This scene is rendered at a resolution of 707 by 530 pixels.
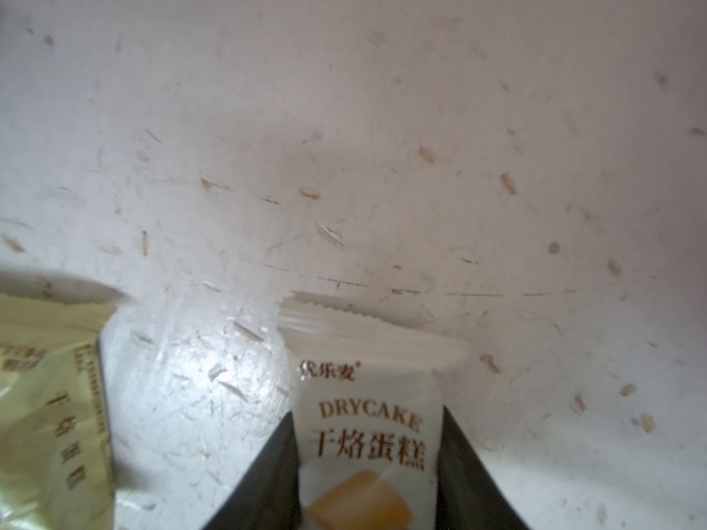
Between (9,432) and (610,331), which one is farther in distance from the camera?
(610,331)

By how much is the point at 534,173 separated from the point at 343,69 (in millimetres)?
65

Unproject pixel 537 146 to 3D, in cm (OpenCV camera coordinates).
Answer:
(5.7, -3.4, 9.0)

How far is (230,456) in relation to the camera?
0.101 metres

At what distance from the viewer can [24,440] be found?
0.251 feet

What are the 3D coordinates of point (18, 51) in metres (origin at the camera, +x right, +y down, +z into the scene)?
(-0.088, -0.053, 0.079)

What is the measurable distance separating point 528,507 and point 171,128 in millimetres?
169

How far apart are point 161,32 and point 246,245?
58 millimetres

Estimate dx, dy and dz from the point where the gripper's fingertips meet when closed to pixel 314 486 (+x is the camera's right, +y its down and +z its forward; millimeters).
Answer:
(-12, 0, -25)

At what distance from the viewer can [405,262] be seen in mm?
94

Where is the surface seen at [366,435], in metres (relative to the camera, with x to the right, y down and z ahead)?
(0.003, 0.038, 0.072)

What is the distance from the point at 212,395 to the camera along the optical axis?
0.320 ft

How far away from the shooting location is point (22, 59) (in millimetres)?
79

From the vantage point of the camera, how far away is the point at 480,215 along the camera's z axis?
0.093m

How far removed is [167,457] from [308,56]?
12.6 cm

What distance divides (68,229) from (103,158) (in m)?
0.022

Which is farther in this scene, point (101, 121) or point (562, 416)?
point (562, 416)

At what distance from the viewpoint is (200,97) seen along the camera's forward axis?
0.083 metres

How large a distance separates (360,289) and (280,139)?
4.8 centimetres

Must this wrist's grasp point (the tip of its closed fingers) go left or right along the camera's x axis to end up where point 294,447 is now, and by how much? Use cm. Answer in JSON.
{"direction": "left", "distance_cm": 1.8}

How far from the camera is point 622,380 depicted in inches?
4.08

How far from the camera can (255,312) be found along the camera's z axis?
9.4 cm

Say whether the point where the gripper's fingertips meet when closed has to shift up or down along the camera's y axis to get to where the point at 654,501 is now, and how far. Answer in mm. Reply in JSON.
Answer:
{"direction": "down", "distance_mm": 35}

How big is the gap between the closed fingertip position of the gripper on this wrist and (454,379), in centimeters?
3.5
